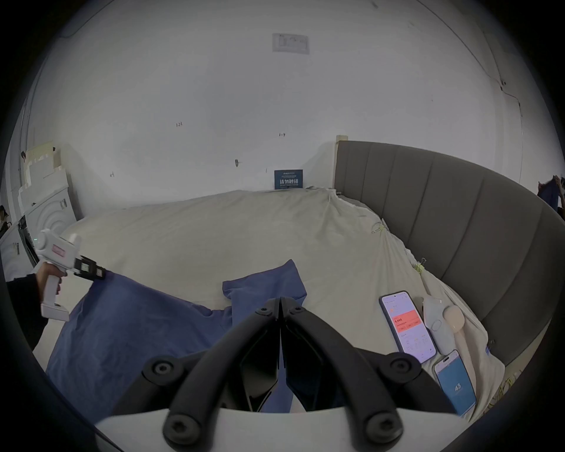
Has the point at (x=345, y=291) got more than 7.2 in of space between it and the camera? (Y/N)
Y.
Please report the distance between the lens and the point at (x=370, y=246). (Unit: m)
Roughly 0.427 m.
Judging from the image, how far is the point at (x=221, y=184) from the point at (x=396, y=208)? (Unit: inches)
Roughly 36.0 in.
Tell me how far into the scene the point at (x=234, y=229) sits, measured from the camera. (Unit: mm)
Roughly 546 mm.
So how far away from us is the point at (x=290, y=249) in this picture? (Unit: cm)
Roughly 44.4 cm.
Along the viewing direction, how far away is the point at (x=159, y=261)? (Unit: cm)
Roughly 38.8 cm.
